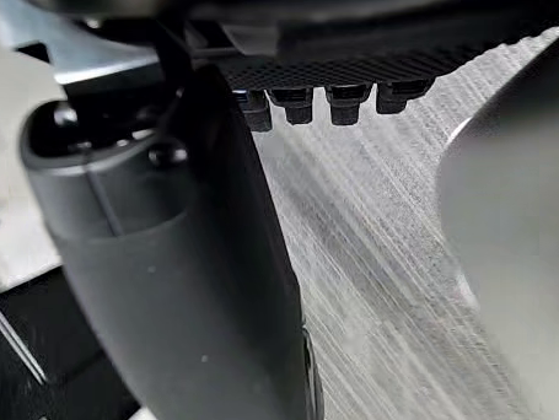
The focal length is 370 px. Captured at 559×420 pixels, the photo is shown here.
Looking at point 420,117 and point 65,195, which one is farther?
point 420,117

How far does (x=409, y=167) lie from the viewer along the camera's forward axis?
0.671 m

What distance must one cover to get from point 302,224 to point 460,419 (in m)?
0.516

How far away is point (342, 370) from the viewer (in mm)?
841

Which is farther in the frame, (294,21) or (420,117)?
(420,117)

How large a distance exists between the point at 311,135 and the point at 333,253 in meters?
0.250

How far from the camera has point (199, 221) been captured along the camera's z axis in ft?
0.183

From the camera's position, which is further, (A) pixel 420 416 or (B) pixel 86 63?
(A) pixel 420 416

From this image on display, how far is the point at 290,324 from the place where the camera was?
7.5cm

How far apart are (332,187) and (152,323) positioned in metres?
0.697

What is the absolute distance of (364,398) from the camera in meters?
0.835

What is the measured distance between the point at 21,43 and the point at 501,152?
10.9 cm

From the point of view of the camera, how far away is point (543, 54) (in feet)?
0.303

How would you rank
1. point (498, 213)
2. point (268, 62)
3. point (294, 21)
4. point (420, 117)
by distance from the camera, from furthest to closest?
point (420, 117) > point (498, 213) > point (268, 62) > point (294, 21)

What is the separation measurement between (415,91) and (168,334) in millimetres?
91

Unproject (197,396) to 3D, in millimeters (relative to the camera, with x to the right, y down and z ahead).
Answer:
(-15, 34, 71)

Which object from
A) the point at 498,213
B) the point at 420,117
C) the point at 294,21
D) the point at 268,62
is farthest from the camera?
the point at 420,117

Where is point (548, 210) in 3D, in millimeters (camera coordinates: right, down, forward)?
(72, 0, 94)

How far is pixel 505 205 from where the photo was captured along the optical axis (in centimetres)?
10.3

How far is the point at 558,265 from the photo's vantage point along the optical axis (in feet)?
0.314

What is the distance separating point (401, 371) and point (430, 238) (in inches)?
11.96

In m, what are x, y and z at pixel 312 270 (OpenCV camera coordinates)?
(0.073, 0.132, 0.811)

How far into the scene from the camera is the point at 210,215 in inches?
2.23
